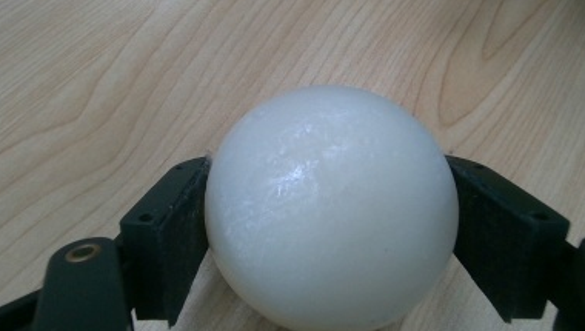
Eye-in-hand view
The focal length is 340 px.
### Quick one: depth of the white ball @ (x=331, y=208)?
~6.9 cm

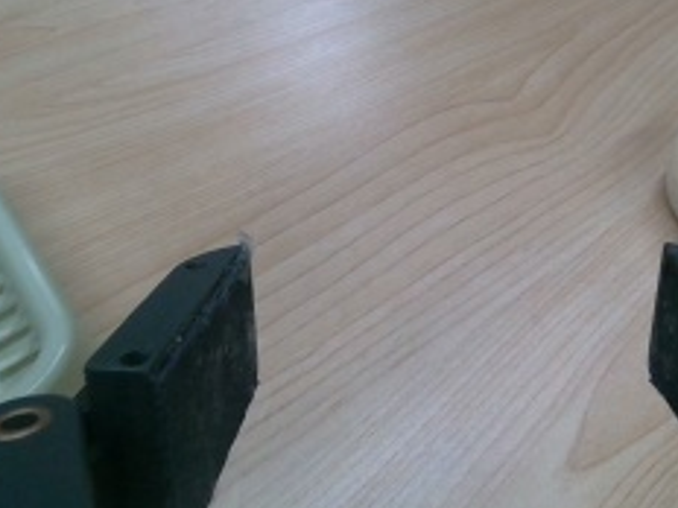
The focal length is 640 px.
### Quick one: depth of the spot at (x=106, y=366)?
~7.0 cm

